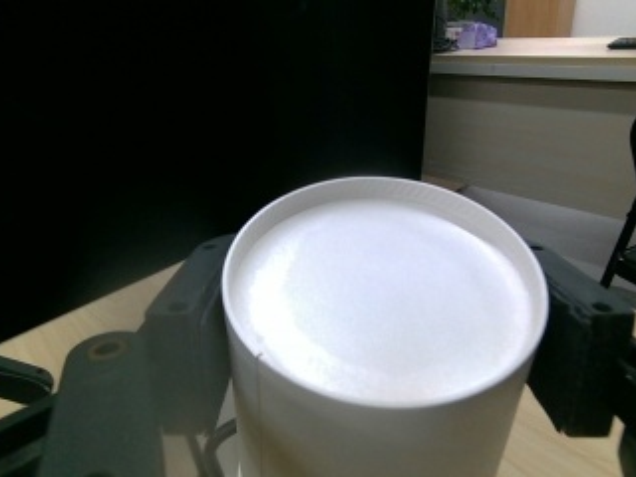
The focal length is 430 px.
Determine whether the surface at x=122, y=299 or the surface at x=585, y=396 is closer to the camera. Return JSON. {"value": "surface at x=585, y=396"}
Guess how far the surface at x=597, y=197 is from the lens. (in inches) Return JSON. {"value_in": 55.2}
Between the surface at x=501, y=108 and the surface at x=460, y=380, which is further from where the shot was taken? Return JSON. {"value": "surface at x=501, y=108"}
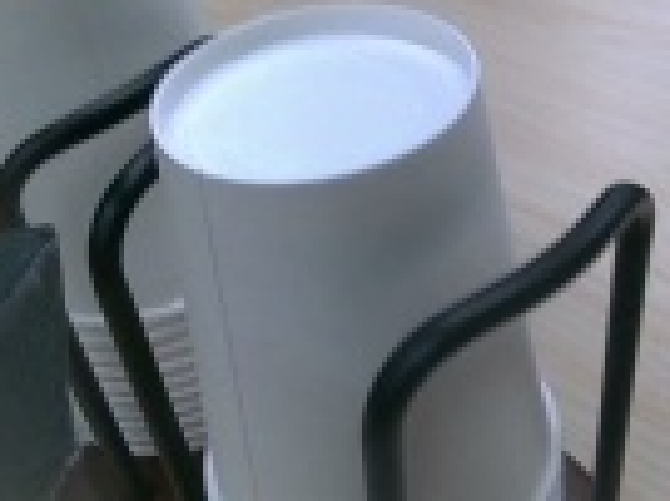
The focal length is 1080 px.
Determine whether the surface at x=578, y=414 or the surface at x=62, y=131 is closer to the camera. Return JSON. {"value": "surface at x=62, y=131"}
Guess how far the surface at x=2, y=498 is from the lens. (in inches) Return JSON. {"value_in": 3.2}
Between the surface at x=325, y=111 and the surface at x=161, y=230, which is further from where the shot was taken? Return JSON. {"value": "surface at x=161, y=230"}
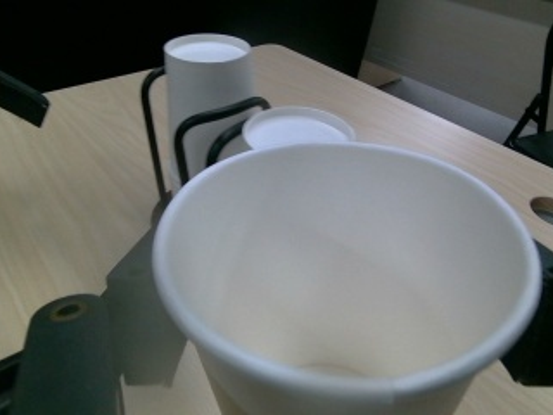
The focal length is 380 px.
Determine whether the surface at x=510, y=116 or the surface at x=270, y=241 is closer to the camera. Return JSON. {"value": "surface at x=270, y=241"}
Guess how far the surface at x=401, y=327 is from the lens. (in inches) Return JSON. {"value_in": 3.9}
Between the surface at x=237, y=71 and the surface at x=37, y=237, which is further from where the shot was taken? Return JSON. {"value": "surface at x=37, y=237"}
